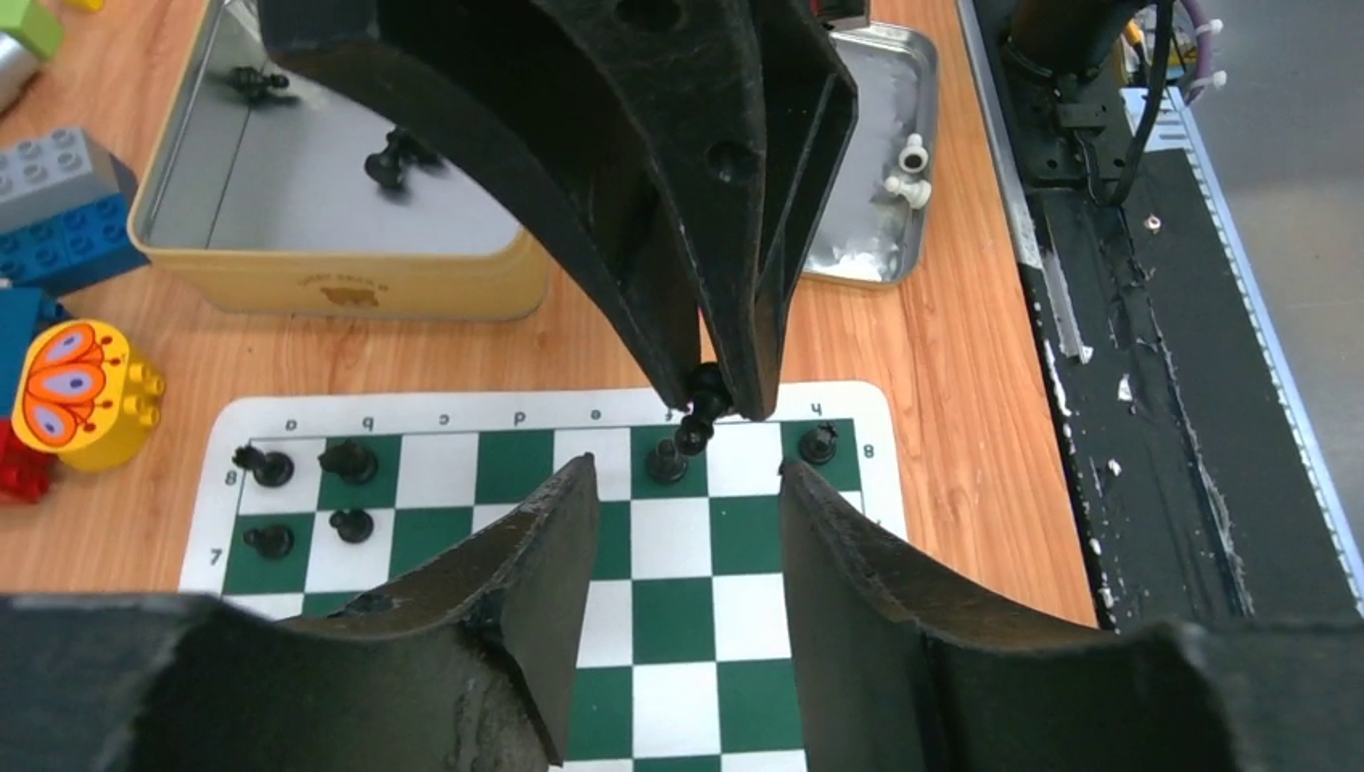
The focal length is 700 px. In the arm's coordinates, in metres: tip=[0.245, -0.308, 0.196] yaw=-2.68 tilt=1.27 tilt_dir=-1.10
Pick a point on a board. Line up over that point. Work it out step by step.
Board: pixel (684, 684)
Spot straight below the gripper: (698, 581)
Offset right in the picture: about -0.006 m
Offset up in the picture: about -0.044 m
Picture right, in the arm's axes = (cos(yaw), sin(yaw)) = (cos(-2.68), sin(-2.68)) = (-0.895, -0.445)
Picture up, in the arm's axes = (-sin(yaw), cos(yaw)) = (0.445, -0.895)
Move = offset right * picture right + offset up * picture up = -0.006 * (-0.895, -0.445) + (-0.044) * (0.445, -0.895) = (-0.014, 0.042) m
Target = tip + move = (0.245, -0.308) + (-0.014, 0.042) = (0.231, -0.266) m
Distance to move = sqrt((-0.014)^2 + 0.042^2) = 0.044 m
Lined up already (within 0.02 m)? 0.044 >= 0.02, so no
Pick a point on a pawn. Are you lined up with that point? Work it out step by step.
Pawn: pixel (348, 459)
Spot straight below the gripper: (698, 581)
Offset right in the picture: about -0.160 m
Offset up in the picture: about 0.049 m
Picture right, in the arm's axes = (cos(yaw), sin(yaw)) = (cos(-2.68), sin(-2.68)) = (-0.895, -0.445)
Picture up, in the arm's axes = (-sin(yaw), cos(yaw)) = (0.445, -0.895)
Move = offset right * picture right + offset up * picture up = -0.160 * (-0.895, -0.445) + 0.049 * (0.445, -0.895) = (0.165, 0.027) m
Target = tip + move = (0.245, -0.308) + (0.165, 0.027) = (0.410, -0.281) m
Distance to move = sqrt(0.165^2 + 0.027^2) = 0.167 m
Lined up (within 0.02 m)? 0.167 >= 0.02, so no
